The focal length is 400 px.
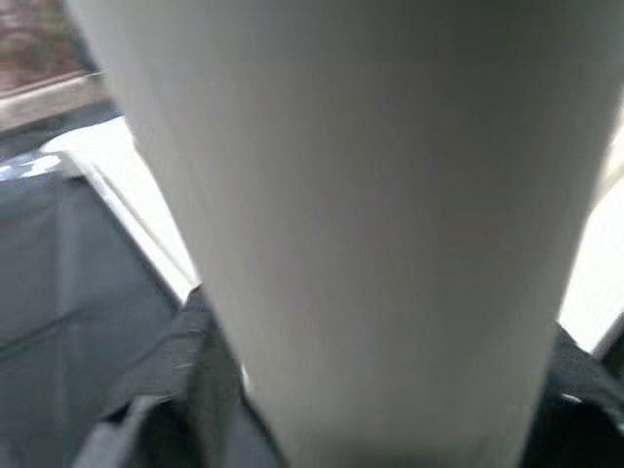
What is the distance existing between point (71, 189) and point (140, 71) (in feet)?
1.397

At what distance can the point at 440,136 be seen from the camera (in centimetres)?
4.4

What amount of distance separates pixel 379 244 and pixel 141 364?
0.146 feet

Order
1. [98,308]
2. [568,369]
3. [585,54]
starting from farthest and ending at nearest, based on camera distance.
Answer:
[98,308] → [568,369] → [585,54]

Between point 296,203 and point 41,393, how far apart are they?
24.5 cm

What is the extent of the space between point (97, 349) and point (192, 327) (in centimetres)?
20.7

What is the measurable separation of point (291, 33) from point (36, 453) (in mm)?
239

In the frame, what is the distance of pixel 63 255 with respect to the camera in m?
0.322

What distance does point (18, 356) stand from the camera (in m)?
0.246

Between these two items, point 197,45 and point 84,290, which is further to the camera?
point 84,290

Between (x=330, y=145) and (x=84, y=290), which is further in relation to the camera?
(x=84, y=290)

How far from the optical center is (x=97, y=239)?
0.330 meters

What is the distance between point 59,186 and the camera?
16.60 inches

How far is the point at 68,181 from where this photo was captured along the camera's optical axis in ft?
1.400

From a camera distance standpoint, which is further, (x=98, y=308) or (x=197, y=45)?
(x=98, y=308)

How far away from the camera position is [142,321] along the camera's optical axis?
0.250 m

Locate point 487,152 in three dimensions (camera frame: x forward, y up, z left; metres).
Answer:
(0.045, 0.009, -0.020)

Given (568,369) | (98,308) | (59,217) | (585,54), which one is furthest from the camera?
(59,217)

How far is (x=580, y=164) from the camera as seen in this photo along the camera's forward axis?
5.0 centimetres

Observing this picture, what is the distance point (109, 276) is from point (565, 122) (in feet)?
1.006

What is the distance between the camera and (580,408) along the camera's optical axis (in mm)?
58

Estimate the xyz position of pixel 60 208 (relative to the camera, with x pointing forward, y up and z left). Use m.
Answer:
(0.384, 0.021, 0.248)

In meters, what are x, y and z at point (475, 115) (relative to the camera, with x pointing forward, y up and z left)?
(0.043, 0.012, -0.018)
